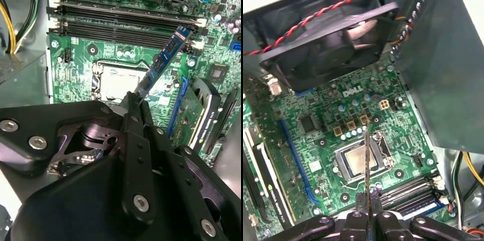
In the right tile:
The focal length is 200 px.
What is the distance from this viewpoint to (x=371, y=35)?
0.16 metres

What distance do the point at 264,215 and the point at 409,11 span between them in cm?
27.9

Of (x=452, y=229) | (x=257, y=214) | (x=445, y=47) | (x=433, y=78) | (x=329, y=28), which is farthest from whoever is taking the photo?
(x=257, y=214)

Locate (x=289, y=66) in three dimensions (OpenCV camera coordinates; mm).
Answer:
(-58, -43, 154)

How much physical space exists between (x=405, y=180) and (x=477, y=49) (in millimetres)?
177

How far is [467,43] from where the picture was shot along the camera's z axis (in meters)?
0.14

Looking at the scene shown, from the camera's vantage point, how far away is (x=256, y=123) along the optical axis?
0.585 feet

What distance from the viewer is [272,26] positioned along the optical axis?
0.12m

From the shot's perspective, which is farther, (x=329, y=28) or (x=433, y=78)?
(x=433, y=78)

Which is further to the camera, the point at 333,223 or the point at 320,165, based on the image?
the point at 320,165

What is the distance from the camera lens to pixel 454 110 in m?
0.19

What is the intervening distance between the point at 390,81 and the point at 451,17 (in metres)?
0.13

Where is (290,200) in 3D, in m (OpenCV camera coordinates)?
(-0.068, 0.074, 0.180)

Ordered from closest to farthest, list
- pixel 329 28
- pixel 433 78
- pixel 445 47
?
pixel 329 28
pixel 445 47
pixel 433 78

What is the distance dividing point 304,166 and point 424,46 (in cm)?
19.3

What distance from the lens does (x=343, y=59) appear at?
169mm

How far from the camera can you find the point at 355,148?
0.25m

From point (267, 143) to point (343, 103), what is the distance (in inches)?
4.24

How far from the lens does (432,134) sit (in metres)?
0.26

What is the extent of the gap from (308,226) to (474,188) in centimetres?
25.2

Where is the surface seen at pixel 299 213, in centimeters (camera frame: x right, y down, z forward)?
(-6.2, 8.9, 18.6)

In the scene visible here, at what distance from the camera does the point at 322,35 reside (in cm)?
11.4

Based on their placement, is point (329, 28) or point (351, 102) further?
point (351, 102)
